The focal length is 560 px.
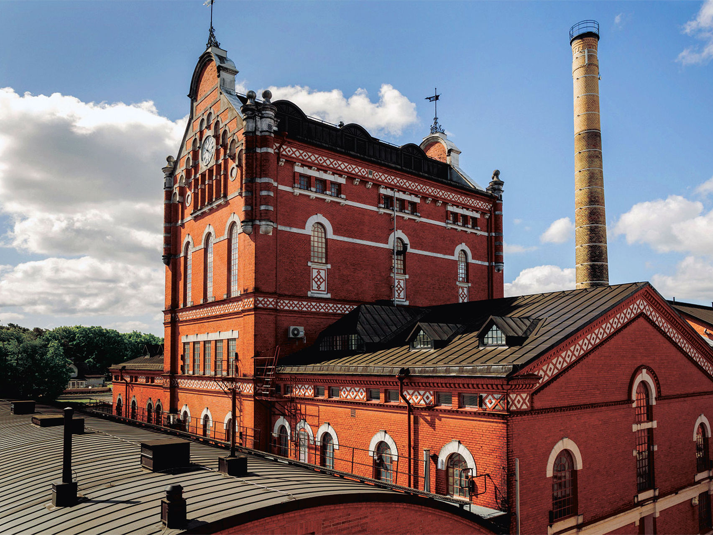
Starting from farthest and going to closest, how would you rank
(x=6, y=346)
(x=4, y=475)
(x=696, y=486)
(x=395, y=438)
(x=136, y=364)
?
(x=6, y=346) → (x=136, y=364) → (x=696, y=486) → (x=395, y=438) → (x=4, y=475)

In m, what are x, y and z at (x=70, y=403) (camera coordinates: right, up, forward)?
(-28.42, -13.57, 56.78)

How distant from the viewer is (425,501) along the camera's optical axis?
14.5 meters

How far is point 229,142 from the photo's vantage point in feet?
99.9

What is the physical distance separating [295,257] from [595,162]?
81.4ft

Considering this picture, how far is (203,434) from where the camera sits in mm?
32023

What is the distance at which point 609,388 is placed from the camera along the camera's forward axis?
20031mm

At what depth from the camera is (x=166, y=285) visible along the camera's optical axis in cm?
3820

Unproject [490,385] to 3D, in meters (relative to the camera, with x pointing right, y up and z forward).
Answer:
(4.09, -3.60, 17.07)

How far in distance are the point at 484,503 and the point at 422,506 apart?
10.8ft

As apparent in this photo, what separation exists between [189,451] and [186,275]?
20.4 m

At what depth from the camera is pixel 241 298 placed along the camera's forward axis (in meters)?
28.7

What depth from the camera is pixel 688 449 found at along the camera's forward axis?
2414 centimetres

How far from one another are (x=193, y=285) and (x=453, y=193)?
689 inches

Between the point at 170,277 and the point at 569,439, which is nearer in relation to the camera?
the point at 569,439

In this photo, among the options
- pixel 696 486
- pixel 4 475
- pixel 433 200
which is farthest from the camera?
pixel 433 200

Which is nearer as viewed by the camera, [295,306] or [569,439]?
[569,439]

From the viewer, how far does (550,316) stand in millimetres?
21651

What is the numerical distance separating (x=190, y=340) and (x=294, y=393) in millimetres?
11457

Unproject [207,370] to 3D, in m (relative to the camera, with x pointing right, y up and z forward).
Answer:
(-8.63, -5.95, 32.77)

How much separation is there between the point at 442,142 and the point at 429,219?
880 cm

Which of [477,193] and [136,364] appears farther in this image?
[136,364]

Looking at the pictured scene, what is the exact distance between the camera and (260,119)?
1125 inches
